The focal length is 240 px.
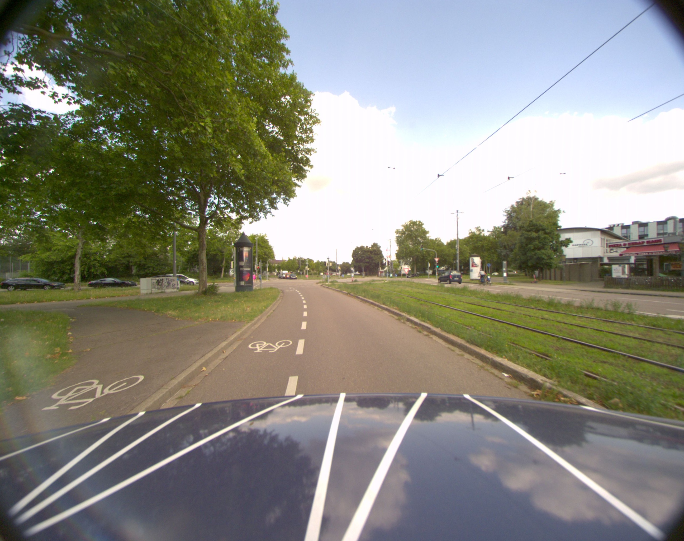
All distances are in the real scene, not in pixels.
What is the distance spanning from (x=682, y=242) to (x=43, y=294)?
47934mm

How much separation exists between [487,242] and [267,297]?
2236 inches

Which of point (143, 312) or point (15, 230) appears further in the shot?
point (15, 230)

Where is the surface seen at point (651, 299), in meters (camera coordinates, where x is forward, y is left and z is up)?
(14.31, -18.37, -1.54)

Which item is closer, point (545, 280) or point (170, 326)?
point (170, 326)

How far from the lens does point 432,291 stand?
737 inches

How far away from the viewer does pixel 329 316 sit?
904 centimetres

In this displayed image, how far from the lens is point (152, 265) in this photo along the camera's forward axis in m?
45.6

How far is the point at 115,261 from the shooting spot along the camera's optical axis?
1739 inches

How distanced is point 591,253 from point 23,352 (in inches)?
2568

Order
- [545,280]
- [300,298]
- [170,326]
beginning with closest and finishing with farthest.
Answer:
[170,326] < [300,298] < [545,280]

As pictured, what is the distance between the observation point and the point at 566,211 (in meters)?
30.1

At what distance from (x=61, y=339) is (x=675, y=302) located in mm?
24763

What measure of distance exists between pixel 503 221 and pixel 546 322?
58.4 m

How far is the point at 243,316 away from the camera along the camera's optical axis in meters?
8.51

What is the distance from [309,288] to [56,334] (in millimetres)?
19552

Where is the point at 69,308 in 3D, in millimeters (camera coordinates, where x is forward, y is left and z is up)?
(13091, 14930, -1903)

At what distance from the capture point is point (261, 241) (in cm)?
6552

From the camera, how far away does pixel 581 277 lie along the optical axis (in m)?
29.7

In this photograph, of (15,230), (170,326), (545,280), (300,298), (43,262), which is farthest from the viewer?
(43,262)

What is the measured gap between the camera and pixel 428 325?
6.74 m

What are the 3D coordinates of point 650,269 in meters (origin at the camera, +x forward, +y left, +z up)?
(23.27, -29.79, 0.32)
